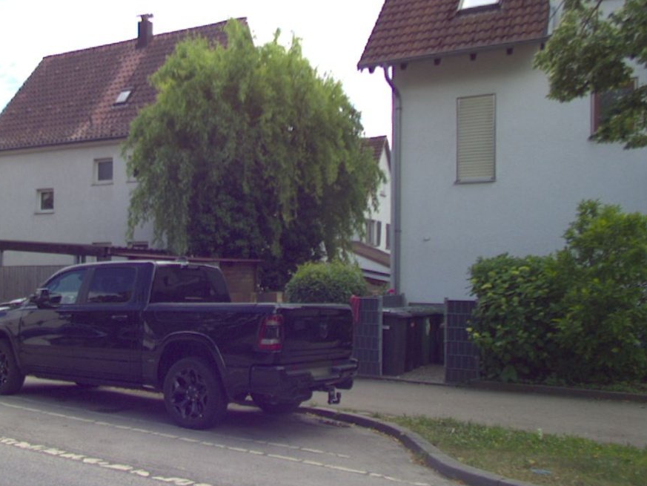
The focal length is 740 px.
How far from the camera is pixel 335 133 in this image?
2026 centimetres

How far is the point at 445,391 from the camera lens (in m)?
11.1

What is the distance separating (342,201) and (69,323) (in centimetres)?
1267

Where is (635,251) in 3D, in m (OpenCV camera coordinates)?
(4.00, 0.12, 10.93)

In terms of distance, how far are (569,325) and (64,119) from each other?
1979cm

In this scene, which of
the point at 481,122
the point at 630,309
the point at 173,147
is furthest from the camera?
the point at 173,147

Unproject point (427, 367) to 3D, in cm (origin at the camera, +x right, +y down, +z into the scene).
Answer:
(180, 220, 1407)

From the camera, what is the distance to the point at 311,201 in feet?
66.6

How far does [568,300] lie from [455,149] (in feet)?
15.6

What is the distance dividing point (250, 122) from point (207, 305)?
10.5 m

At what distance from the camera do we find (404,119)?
15.7 m

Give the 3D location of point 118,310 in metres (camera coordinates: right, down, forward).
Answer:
(-2.49, 0.80, 8.77)

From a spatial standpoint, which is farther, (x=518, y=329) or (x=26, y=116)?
(x=26, y=116)

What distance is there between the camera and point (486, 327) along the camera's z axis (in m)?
11.4

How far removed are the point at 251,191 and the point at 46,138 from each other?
10.1 meters

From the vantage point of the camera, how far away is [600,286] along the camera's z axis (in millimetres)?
10794

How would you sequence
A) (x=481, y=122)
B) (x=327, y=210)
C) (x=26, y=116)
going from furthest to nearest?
(x=26, y=116) > (x=327, y=210) > (x=481, y=122)

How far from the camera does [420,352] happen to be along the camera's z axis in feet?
45.1

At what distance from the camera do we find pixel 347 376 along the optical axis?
895 cm

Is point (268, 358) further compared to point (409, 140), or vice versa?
point (409, 140)

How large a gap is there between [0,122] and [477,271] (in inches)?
822

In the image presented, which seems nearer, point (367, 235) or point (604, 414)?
point (604, 414)

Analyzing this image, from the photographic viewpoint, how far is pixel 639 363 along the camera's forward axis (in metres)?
11.1
